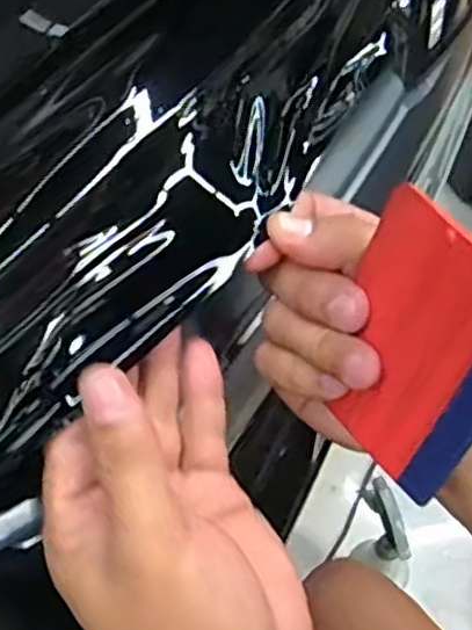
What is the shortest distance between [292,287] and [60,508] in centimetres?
11.9

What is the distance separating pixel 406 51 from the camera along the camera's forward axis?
44.7cm

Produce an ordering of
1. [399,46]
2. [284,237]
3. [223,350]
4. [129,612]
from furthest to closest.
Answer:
1. [399,46]
2. [223,350]
3. [284,237]
4. [129,612]

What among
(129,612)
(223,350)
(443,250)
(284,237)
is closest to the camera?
(129,612)

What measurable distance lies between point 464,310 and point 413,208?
0.126 feet

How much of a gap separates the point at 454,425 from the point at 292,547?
480 millimetres

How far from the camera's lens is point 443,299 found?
0.260 m

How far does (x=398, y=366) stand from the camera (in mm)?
281

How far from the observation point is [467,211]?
153.1 cm

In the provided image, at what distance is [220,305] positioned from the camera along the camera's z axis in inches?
13.83

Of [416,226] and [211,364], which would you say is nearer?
[416,226]

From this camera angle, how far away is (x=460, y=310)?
25.4 centimetres

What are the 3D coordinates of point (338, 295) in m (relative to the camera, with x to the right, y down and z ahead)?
(0.038, -0.007, 0.289)

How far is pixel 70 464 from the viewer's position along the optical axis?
26.0 centimetres

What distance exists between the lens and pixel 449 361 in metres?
0.262

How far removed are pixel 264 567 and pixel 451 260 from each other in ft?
0.397

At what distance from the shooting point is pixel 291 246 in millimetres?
291

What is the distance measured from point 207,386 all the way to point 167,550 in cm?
7.7

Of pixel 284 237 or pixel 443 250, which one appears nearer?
pixel 443 250

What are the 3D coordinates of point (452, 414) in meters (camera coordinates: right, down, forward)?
(0.075, 0.034, 0.265)

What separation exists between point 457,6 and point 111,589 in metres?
0.408

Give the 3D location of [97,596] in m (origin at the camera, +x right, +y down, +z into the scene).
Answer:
(-0.044, 0.091, 0.238)
